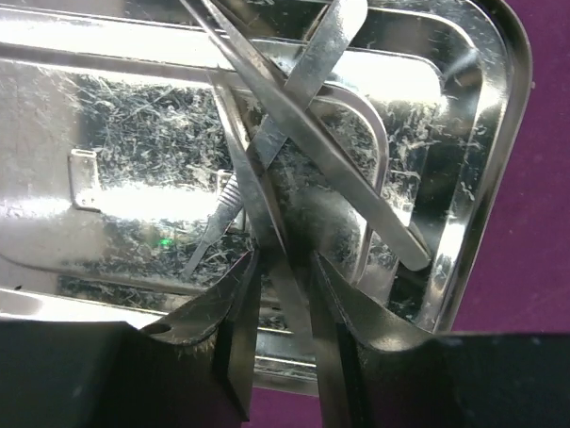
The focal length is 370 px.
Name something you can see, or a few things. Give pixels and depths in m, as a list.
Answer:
- slim silver instrument [262,229]: 0.147 m
- small rectangular shiny steel tray [506,97]: 0.122 m

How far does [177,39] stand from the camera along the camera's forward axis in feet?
0.418

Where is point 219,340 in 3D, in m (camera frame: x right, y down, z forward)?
(-0.012, 0.023, 0.068)

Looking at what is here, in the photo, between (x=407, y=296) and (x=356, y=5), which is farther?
(x=407, y=296)

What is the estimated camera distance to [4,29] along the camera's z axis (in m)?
0.133

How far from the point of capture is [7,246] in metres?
0.163

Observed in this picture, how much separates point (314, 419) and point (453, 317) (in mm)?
86

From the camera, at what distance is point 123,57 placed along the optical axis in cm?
13.1

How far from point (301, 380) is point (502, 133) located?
0.132 metres

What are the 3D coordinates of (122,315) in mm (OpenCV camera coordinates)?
(-74, 46, 168)

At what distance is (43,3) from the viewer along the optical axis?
0.420 feet

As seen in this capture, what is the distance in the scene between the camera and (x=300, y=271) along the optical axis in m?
0.153

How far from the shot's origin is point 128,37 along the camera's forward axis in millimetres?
129

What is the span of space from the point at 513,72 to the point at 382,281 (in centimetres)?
8.8

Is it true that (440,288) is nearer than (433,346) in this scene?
No

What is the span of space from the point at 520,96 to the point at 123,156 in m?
0.143

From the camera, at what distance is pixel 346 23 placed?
0.117 m

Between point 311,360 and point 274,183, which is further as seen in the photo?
point 311,360
